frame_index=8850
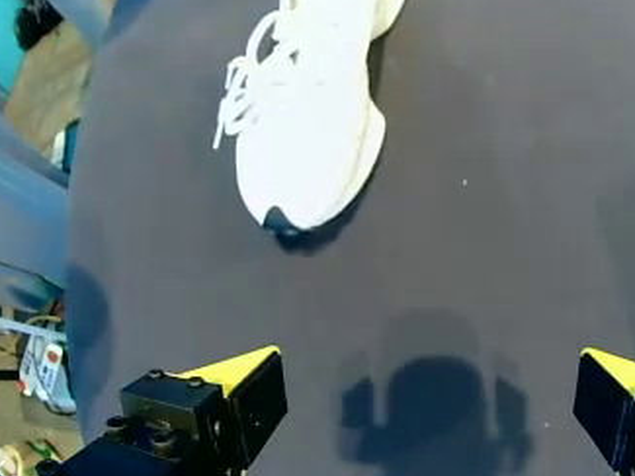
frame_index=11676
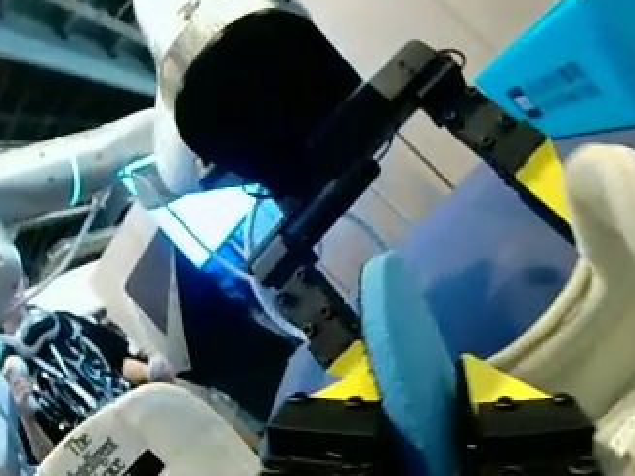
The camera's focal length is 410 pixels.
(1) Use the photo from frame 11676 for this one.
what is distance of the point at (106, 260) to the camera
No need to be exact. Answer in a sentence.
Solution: The z-distance from the camera to the point at (106, 260) is 266 centimetres.
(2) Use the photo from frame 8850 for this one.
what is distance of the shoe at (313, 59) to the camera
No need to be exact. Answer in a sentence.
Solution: The shoe at (313, 59) appears at a camera distance of 27 centimetres.
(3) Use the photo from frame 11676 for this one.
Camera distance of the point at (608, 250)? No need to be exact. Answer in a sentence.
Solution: Relative to the camera, the point at (608, 250) sits at a depth of 9 centimetres.
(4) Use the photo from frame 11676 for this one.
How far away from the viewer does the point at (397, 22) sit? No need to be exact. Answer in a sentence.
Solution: The point at (397, 22) is at a depth of 181 centimetres.
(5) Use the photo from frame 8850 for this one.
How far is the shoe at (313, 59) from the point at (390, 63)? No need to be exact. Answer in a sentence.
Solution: From the shoe at (313, 59) to the point at (390, 63) it is 10 centimetres.
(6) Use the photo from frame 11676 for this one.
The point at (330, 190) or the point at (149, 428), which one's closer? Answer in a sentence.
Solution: From the camera's viewpoint, the closer of the point at (149, 428) and the point at (330, 190) is the point at (149, 428).
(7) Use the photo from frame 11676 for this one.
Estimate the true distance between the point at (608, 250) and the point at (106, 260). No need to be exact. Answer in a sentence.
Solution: The real-world distance between the point at (608, 250) and the point at (106, 260) is approximately 304 centimetres.
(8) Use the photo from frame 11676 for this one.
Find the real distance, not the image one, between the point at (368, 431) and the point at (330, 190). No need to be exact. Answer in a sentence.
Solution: Going straight from the point at (368, 431) to the point at (330, 190) covers 12 centimetres.
